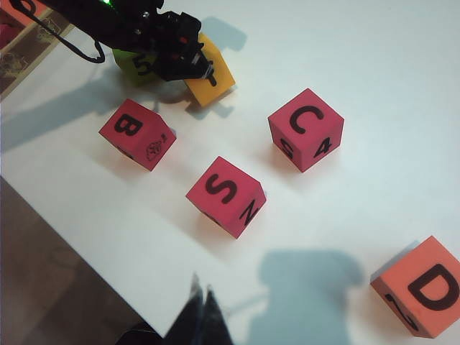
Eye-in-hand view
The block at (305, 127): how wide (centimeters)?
approximately 6.7 centimeters
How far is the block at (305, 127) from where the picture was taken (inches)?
approximately 12.0 inches
